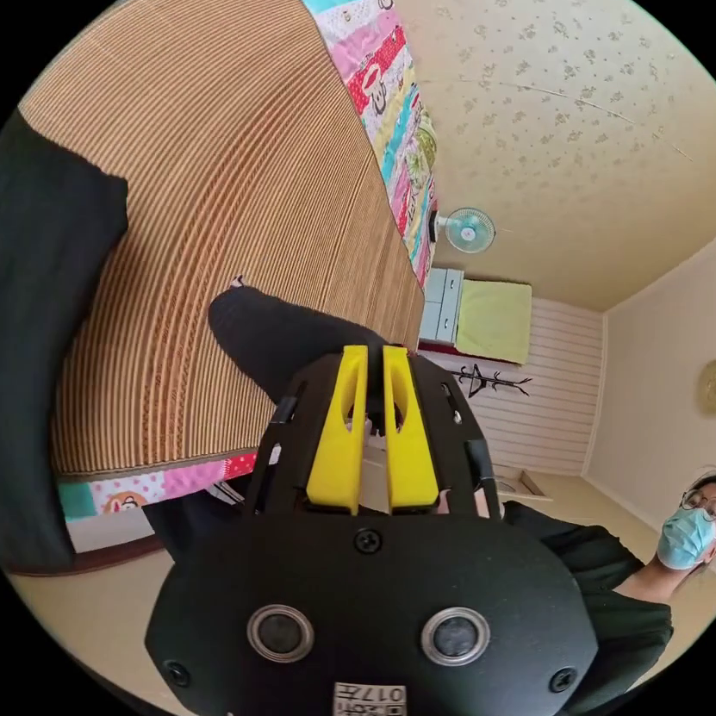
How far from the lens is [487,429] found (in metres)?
2.66

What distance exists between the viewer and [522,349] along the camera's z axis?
2391mm

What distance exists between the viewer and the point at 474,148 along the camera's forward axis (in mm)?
982

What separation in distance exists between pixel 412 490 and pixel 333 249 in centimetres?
57.2

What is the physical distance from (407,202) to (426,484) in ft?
4.05

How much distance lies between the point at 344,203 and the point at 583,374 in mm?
3501

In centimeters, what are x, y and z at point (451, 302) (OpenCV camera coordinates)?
(104.1, -61.5, 252.7)

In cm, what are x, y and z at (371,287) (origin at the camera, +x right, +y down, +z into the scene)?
(4.6, -24.5, 82.0)

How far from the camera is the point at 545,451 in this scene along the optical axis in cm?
245.8

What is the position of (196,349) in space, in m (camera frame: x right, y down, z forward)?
(-0.217, -0.010, 0.288)

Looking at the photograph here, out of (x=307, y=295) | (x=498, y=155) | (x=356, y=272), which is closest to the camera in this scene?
(x=307, y=295)

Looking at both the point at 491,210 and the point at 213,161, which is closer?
the point at 213,161

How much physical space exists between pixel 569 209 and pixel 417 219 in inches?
47.74

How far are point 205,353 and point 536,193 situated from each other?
1984 mm

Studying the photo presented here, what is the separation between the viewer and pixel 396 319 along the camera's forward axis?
3.887ft

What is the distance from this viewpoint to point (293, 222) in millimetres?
400

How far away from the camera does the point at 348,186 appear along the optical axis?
0.53m

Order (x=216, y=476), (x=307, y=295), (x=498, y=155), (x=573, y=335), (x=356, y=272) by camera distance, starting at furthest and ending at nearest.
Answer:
(x=573, y=335) → (x=498, y=155) → (x=356, y=272) → (x=307, y=295) → (x=216, y=476)

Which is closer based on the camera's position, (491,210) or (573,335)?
(491,210)

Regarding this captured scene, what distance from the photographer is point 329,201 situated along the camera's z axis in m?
0.48

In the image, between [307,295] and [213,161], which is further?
[307,295]

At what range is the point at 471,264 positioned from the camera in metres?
2.37

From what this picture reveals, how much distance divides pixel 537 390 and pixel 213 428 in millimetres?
3311
